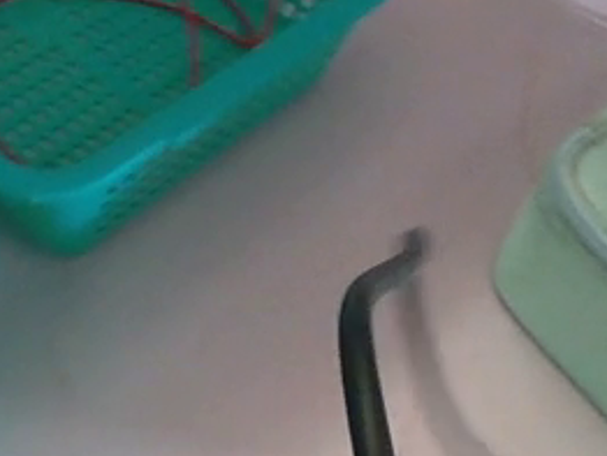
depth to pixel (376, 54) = 552 mm
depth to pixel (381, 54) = 553 mm
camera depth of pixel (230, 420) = 404 mm
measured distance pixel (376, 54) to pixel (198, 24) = 107 mm
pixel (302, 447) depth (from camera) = 401 mm
